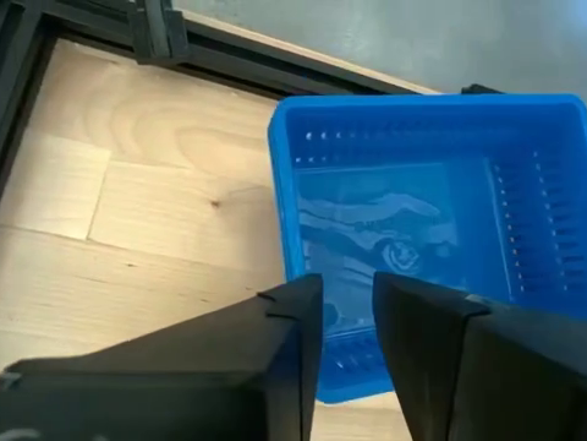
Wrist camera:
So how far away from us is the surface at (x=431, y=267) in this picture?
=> Close to 21.9 centimeters.
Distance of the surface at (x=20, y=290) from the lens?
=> 18.2 centimeters, roughly.
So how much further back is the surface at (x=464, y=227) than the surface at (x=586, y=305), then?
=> Something like 4.8 centimeters.
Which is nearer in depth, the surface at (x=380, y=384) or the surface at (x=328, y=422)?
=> Closer: the surface at (x=380, y=384)
